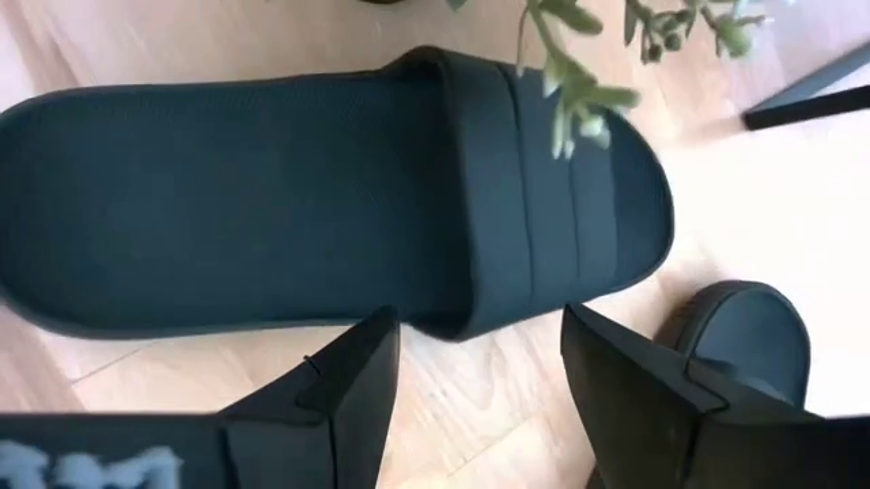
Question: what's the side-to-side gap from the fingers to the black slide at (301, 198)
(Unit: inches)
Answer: 2.4 inches to the left

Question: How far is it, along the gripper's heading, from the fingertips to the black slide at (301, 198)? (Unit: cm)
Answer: roughly 6.0 centimeters

